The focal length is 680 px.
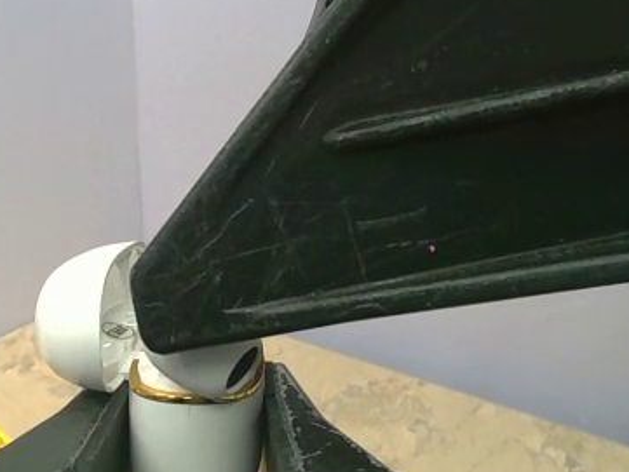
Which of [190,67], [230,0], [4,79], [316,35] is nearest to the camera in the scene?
[316,35]

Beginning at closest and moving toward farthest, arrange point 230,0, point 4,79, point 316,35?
point 316,35 → point 4,79 → point 230,0

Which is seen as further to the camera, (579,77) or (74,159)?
(74,159)

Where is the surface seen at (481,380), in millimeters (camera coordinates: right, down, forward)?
(178, 156, 745)

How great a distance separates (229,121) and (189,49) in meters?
0.099

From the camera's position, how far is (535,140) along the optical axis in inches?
3.63

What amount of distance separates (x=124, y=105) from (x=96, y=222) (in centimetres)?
15.4

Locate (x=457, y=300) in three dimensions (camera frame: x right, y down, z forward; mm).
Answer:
(18, 8, 90)

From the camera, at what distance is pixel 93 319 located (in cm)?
9.9

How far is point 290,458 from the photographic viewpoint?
0.091 m

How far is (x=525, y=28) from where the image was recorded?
92 mm

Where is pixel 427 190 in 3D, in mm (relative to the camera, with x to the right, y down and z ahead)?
(15, -6, 92)

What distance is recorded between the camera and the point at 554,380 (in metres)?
0.707

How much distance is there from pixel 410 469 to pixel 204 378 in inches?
20.67

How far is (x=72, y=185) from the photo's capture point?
2.632 ft

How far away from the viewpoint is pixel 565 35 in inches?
3.63

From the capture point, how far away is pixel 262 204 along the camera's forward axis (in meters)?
0.091

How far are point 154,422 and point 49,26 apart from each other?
0.732 m

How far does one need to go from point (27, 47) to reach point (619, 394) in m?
0.700

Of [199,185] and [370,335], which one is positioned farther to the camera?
[370,335]

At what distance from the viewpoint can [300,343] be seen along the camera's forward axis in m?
0.779

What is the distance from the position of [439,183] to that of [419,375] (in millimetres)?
714
